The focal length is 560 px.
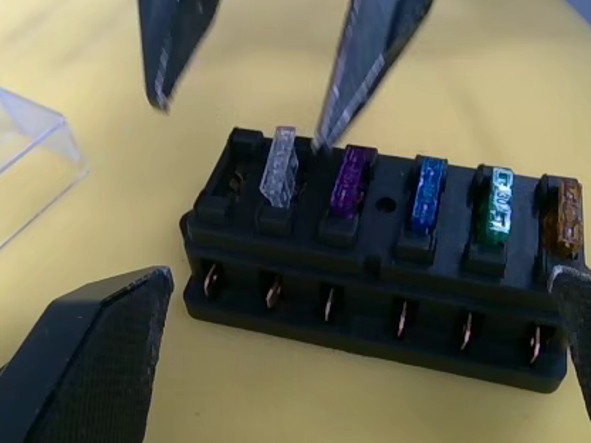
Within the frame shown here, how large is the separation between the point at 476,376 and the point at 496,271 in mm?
29

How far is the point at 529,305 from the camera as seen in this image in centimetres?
12.5

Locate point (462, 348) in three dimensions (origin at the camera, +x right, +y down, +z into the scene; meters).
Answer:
(0.041, 0.031, 0.134)

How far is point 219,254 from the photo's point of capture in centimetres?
14.1

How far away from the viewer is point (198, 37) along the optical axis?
0.441 ft

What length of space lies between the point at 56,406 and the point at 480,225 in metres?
0.101

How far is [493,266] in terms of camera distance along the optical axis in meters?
0.124

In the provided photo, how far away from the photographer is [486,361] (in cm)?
13.2

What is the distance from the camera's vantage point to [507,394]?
136mm

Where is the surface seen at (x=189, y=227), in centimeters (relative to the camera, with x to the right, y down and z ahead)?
(-2.6, 0.2, 13.9)

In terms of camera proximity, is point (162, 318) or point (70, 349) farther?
point (162, 318)

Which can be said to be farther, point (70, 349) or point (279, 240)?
point (279, 240)

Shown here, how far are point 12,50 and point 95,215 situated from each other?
112mm

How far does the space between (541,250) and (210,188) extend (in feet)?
0.269

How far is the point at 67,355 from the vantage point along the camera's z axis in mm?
66

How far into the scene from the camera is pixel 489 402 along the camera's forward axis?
135mm

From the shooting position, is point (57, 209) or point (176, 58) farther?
point (57, 209)

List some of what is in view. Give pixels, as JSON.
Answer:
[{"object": "clear fuse", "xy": [279, 162]}]
